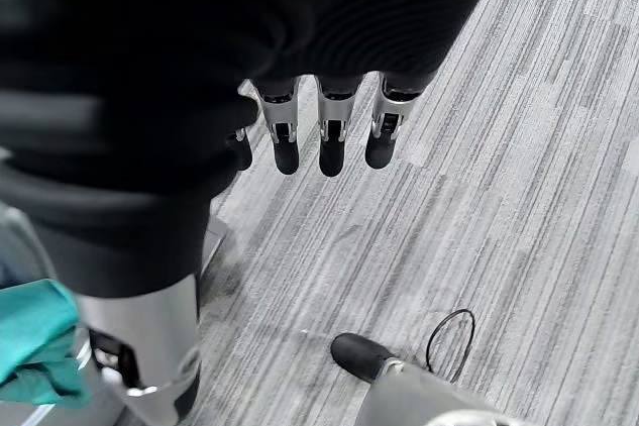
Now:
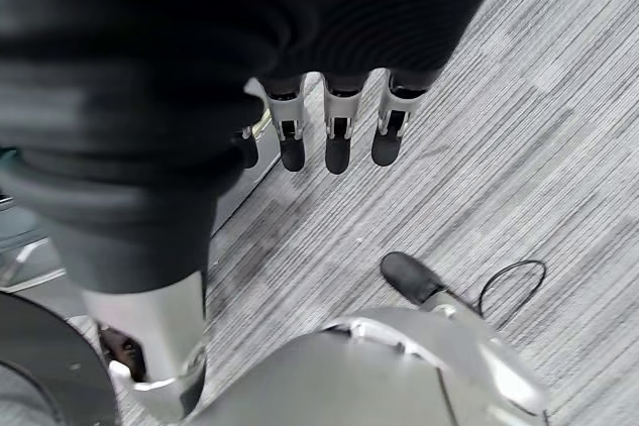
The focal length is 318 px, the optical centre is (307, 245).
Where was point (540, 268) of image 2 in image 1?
[469, 315]
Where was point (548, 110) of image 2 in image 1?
[427, 180]
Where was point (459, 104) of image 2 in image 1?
[356, 189]
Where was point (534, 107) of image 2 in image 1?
[415, 180]
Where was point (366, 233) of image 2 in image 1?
[310, 323]
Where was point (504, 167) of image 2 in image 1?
[408, 233]
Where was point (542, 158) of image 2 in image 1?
[436, 219]
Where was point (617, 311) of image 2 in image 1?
[547, 335]
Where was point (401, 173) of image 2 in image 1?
[325, 257]
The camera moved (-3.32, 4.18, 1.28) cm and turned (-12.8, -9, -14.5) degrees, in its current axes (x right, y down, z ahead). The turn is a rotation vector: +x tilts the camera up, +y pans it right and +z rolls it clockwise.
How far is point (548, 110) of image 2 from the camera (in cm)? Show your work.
In image 1: (427, 180)
Lens distortion: small
Corrected for the turn = (427, 180) rotated by (12.8, 9, 14.5) degrees = (523, 138)
Shift in y = 138 - 110 = 28 px
Pixels from centre = 138 - 245 = -107 px
Depth = (focal length · move down - pixels from centre · move ahead) / shift = (318 · 4.18 - (-107) · 1.28) / 28 = (1329.24 - (-136.96)) / 28 = 1466.2 / 28 = 52.4 cm
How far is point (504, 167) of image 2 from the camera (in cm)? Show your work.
In image 1: (408, 233)
Lens distortion: small
Corrected for the turn = (408, 233) rotated by (12.8, 9, 14.5) degrees = (479, 193)
Shift in y = 193 - 167 = 26 px
Pixels from centre = 193 - 245 = -52 px
Depth = (focal length · move down - pixels from centre · move ahead) / shift = (318 · 4.18 - (-52) · 1.28) / 26 = (1329.24 - (-66.56)) / 26 = 1395.8 / 26 = 53.7 cm
